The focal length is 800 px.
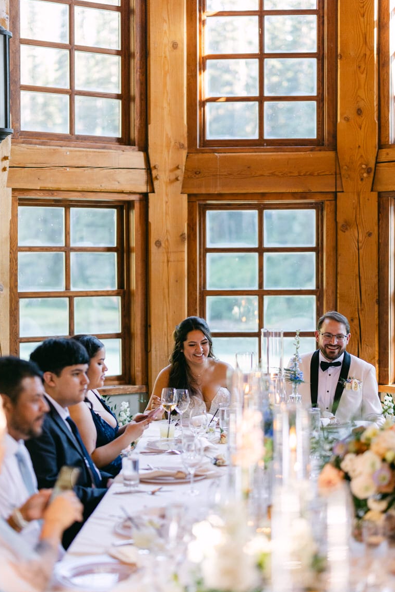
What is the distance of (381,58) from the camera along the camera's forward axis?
5.27 meters

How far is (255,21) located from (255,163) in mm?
967

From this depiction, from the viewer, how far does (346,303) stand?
5278 mm

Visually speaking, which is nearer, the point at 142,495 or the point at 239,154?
the point at 142,495

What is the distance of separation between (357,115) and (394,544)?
3.72 m

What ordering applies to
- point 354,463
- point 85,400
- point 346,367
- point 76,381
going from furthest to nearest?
1. point 346,367
2. point 85,400
3. point 76,381
4. point 354,463

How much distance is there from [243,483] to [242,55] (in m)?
3.89

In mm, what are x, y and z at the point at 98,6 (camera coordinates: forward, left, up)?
(5166, 639, 1868)

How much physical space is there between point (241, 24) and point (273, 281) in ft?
5.66

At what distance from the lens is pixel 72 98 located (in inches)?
202

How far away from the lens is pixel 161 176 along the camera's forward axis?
5243 millimetres

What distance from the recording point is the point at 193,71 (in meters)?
5.32

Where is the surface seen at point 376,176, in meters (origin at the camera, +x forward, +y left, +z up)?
(5.25, -1.16, 0.78)

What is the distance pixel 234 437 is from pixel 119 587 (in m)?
0.97

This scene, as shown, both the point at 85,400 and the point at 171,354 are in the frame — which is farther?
the point at 171,354

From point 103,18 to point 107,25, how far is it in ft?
0.17

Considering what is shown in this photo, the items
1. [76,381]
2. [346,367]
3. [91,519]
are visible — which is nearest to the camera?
[91,519]

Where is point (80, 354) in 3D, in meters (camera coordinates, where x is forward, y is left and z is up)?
(2.91, 0.43, -0.21)

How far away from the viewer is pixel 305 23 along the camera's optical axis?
17.7ft

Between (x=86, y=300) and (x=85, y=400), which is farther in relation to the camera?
(x=86, y=300)

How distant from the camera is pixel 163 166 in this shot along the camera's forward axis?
17.2ft

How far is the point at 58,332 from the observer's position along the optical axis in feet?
16.8

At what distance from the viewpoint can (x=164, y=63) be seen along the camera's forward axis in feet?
17.1
